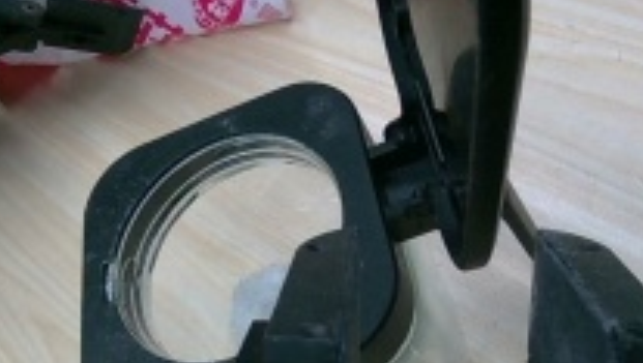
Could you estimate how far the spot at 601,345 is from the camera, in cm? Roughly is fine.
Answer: around 7 centimetres
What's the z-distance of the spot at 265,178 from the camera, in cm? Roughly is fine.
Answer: around 27 centimetres
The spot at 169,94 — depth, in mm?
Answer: around 313 millimetres
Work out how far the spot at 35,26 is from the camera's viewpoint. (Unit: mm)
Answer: around 286 millimetres
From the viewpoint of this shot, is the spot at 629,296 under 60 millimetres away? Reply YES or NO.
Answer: NO
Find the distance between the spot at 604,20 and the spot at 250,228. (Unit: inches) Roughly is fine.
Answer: around 6 inches
